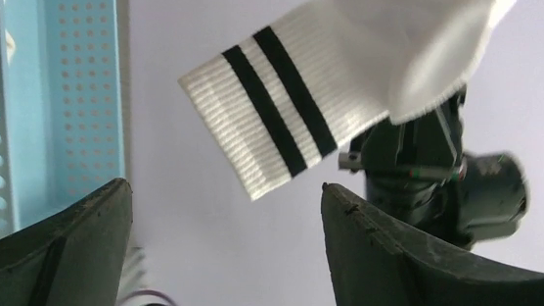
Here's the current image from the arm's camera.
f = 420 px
The side offset from the fingertips to the pale blue perforated plastic basket at <28, 95> works out to 210 millimeters to the left.
The forward distance from the fingertips along the gripper's pointing direction to the pale blue perforated plastic basket at <28, 95> is 237 millimeters.
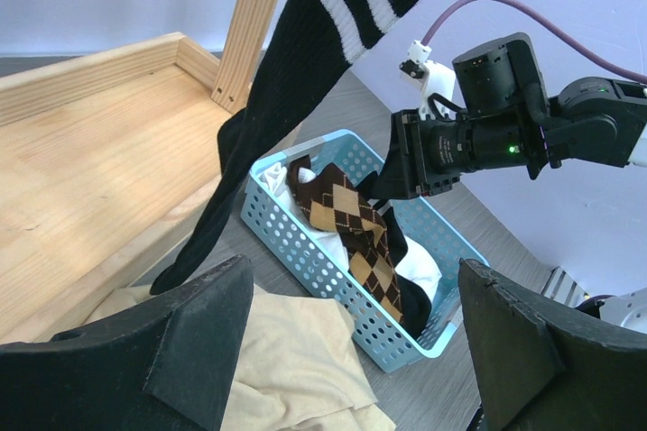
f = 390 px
The side offset from the fingertips to the basket at <381, 335> works out to 25 millimeters to the right.
The forward distance from the fingertips along the gripper's pointing direction to the basket at <381, 335> is 92 millimeters.
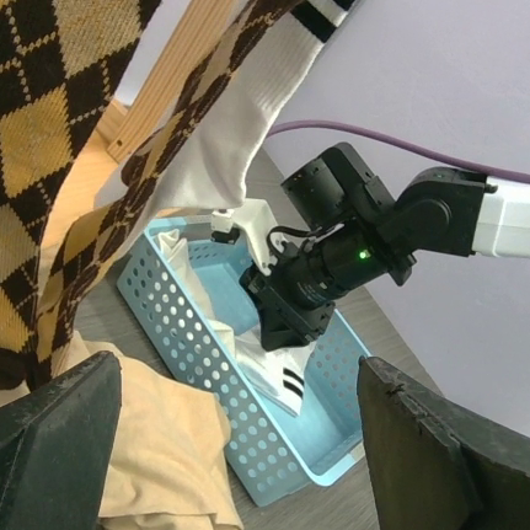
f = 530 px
The side offset from the fingertips to the pale blue perforated plastic basket at <287, 451> works out to 38 millimeters to the right.
The forward distance from the fingertips along the gripper's pointing direction to the pale blue perforated plastic basket at <287, 451> is 105 millimeters.
